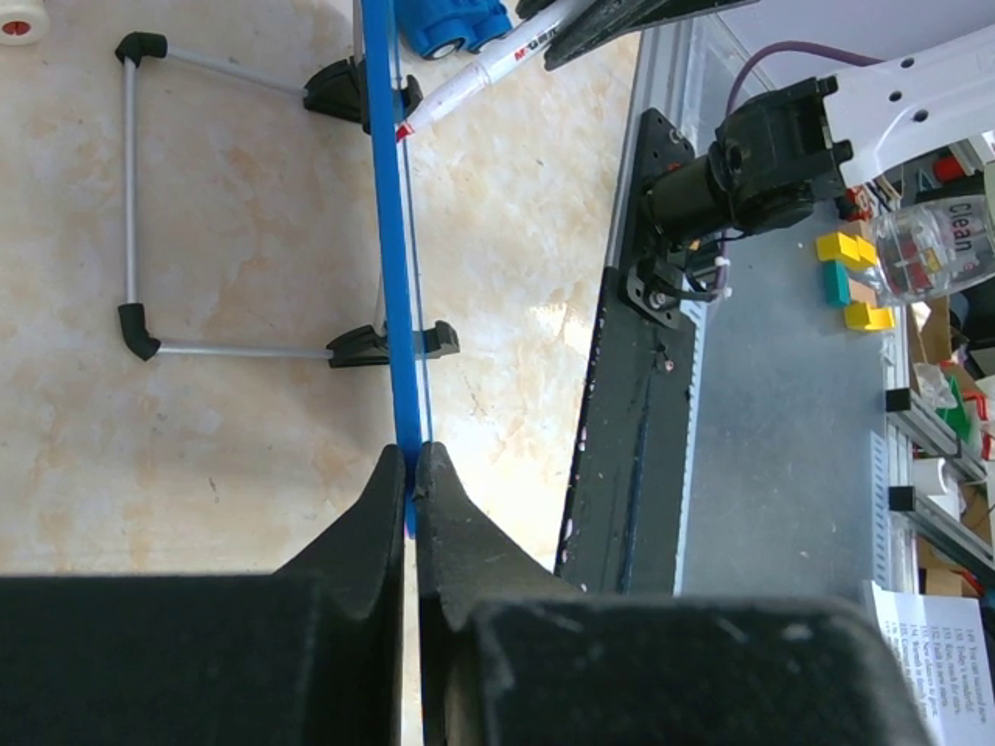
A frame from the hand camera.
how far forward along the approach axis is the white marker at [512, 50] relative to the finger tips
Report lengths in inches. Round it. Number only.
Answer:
5
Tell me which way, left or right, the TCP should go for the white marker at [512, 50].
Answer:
right
